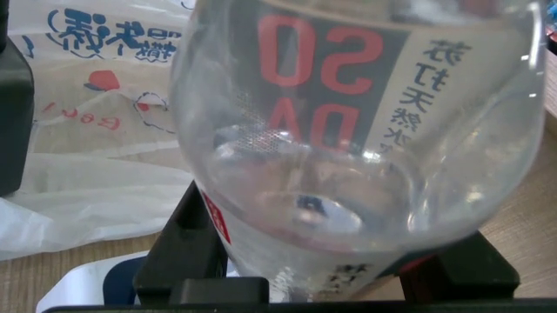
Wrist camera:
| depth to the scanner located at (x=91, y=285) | 0.129 meters |
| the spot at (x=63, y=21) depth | 0.215 meters |
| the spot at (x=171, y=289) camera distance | 0.065 meters |
